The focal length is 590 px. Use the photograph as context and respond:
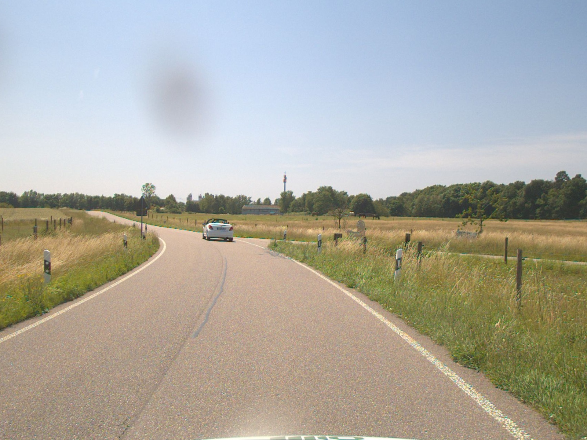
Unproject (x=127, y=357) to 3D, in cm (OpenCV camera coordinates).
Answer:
(-199, 157, 705)

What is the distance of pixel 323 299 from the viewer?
12456mm

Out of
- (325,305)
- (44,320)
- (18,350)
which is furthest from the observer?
(325,305)

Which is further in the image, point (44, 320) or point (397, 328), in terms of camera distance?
point (44, 320)

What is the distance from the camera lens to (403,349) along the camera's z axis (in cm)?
744

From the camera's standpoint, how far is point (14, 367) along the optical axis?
6.72 metres

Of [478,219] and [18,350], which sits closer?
[18,350]

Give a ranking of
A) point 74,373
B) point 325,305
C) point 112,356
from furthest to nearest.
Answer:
point 325,305
point 112,356
point 74,373

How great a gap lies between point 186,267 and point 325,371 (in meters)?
15.4

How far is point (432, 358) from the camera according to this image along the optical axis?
22.7 ft

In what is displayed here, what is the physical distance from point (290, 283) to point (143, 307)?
520 cm

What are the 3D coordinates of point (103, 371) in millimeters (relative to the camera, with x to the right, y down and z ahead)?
(-2034, 1551, 6323)

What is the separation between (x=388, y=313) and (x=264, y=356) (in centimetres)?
402

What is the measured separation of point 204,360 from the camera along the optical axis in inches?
272

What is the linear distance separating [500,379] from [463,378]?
424 millimetres

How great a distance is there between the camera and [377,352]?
726 cm

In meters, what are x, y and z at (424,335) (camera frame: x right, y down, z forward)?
(1.82, 1.54, 8.28)

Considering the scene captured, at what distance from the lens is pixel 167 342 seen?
7931 millimetres

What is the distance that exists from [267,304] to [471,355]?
5.64 meters

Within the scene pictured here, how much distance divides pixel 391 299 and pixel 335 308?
1053 millimetres

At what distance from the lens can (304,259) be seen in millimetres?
24022

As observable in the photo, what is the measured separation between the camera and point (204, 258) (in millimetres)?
25234

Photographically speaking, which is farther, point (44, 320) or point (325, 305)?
point (325, 305)
